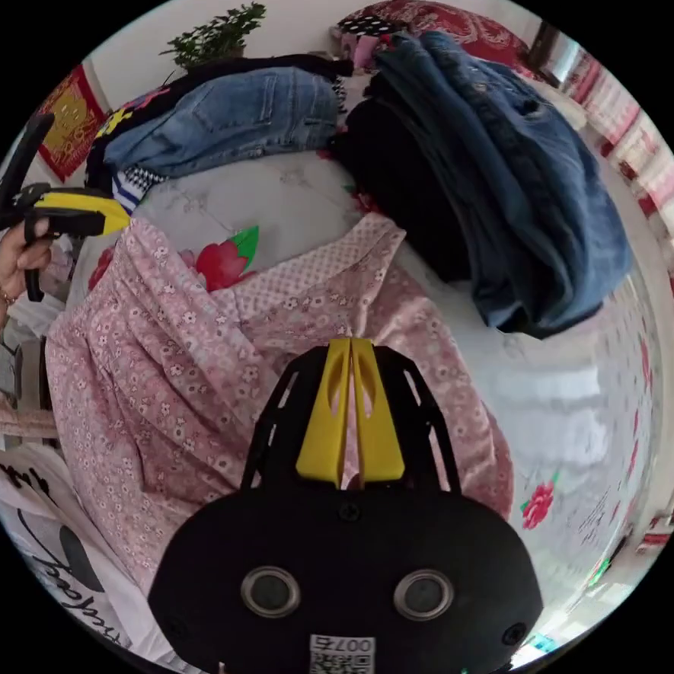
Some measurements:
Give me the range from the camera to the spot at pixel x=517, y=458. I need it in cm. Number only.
16.5

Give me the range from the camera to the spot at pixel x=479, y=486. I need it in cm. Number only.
15.2

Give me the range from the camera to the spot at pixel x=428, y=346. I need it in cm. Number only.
18.5

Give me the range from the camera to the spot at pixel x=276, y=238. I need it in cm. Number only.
21.4

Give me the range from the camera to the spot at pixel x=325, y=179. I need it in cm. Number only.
24.2

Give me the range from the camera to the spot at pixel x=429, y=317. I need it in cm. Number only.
18.9

